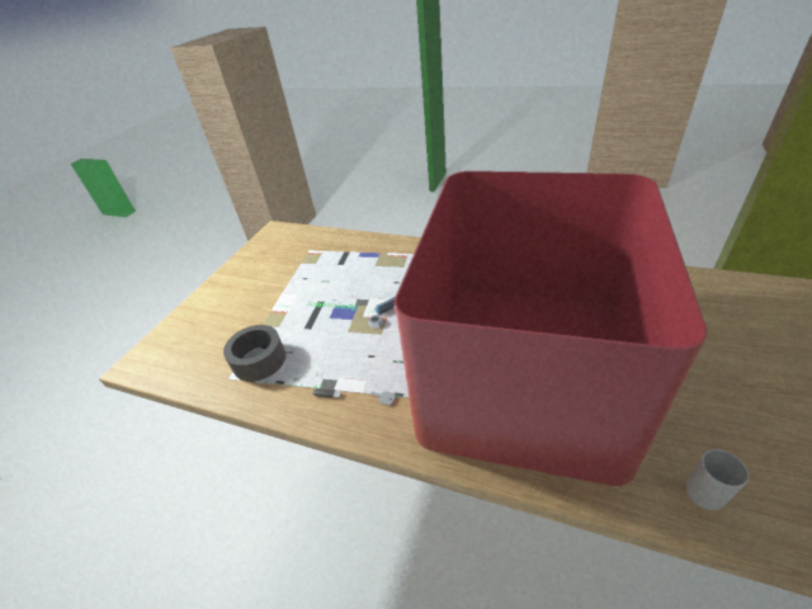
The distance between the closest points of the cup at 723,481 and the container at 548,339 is 0.060 m.
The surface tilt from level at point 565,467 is 90 degrees.
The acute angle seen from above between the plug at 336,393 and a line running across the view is 10 degrees.
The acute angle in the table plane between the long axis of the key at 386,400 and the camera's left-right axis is 27 degrees.
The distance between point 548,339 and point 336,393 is 0.427 m.
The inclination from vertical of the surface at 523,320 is 90 degrees.
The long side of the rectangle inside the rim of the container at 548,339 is 0.382 m.
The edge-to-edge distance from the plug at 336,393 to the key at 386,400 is 0.053 m.
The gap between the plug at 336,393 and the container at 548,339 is 0.144 m.
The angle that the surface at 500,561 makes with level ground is 0 degrees.
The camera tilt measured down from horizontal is 41 degrees.
